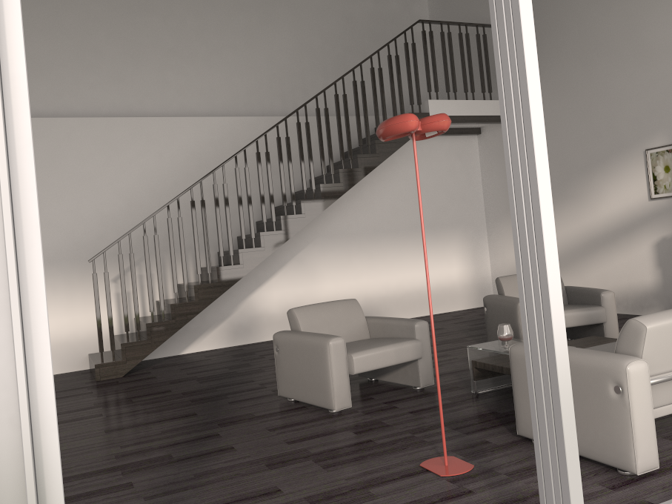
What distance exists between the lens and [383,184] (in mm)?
9558

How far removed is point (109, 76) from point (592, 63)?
637 cm

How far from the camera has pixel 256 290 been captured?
873 cm

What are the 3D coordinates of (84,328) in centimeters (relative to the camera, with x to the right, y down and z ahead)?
(-298, 90, 787)

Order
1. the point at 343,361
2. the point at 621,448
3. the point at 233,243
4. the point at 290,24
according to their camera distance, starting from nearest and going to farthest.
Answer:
the point at 621,448, the point at 343,361, the point at 233,243, the point at 290,24

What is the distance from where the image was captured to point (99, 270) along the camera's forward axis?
26.1ft

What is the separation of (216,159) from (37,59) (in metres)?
2.72

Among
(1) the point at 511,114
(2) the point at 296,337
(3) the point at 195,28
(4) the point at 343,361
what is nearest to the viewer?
(1) the point at 511,114

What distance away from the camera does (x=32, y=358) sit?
1.52 metres

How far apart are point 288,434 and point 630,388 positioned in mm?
2170

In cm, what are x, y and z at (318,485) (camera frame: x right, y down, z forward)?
(-9, 116, 332)

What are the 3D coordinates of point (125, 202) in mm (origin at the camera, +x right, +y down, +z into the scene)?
(-2581, -606, 8093)

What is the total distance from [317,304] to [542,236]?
339 cm

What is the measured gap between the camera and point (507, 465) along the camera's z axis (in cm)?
332

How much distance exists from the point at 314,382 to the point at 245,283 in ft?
13.4

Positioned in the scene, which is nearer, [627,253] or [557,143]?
[627,253]

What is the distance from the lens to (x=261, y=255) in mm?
7743

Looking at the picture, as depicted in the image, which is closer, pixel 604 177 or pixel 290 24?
pixel 604 177

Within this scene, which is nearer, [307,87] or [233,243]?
[233,243]

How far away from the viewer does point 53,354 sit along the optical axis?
7.73m

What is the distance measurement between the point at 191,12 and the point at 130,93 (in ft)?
5.04

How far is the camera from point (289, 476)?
3.48 m

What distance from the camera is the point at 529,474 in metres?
3.16
